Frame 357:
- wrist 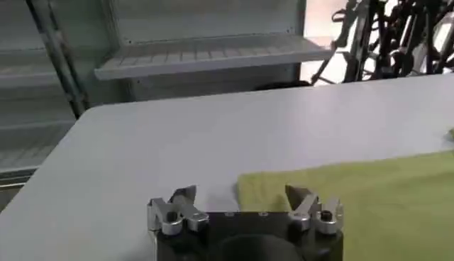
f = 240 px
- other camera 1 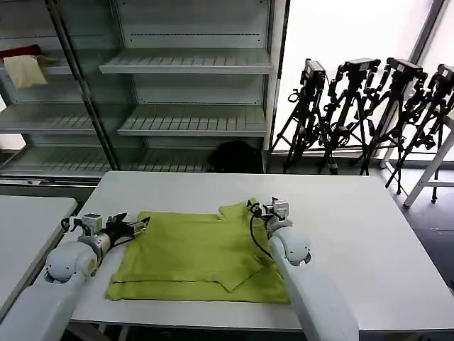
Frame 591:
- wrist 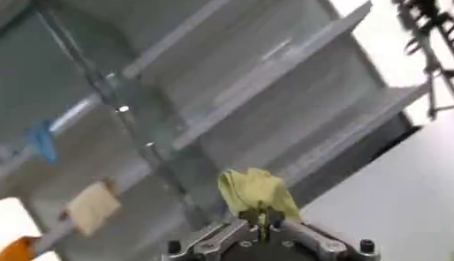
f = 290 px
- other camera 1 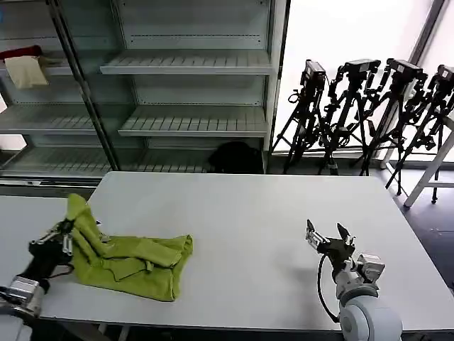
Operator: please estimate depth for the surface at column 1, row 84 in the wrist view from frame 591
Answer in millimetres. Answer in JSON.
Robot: {"value_mm": 1554}
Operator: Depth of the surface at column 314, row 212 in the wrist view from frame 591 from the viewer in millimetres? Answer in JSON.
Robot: {"value_mm": 574}
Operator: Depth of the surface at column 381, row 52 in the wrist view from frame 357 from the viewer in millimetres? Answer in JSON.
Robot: {"value_mm": 1003}
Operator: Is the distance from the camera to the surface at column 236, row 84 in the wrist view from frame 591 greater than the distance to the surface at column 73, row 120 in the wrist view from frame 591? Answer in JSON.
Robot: {"value": true}
